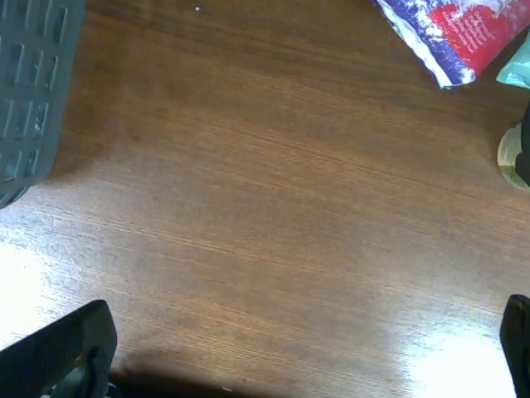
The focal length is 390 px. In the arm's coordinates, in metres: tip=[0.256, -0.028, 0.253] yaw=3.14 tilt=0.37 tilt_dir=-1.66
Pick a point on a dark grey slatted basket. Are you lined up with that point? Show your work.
Dark grey slatted basket: at (3, 9)
Going straight down, the gripper lands at: (300, 193)
Gap right in the picture ≈ -0.177 m
Gap up in the picture ≈ 0.122 m
Picture right, in the arm's axes = (cos(yaw), sin(yaw)) = (cos(3.14), sin(3.14)) = (-1.000, 0.002)
Picture up, in the arm's axes = (-sin(yaw), cos(yaw)) = (-0.002, -1.000)
Move = gap right · picture right + gap up · picture up = -0.177 · (-1.000, 0.002) + 0.122 · (-0.002, -1.000) = (0.177, -0.122) m
Goal = tip + move = (0.256, -0.028) + (0.177, -0.122) = (0.433, -0.150) m
Distance to move = √(0.177² + (-0.122)²) = 0.215 m
Lined up (within 0.02 m)? 0.215 ≥ 0.02, so no
